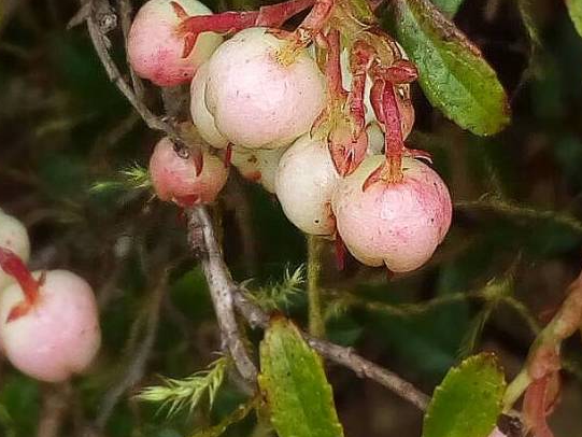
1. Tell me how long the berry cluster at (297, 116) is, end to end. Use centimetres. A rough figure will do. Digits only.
2
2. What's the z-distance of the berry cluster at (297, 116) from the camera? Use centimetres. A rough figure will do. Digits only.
9
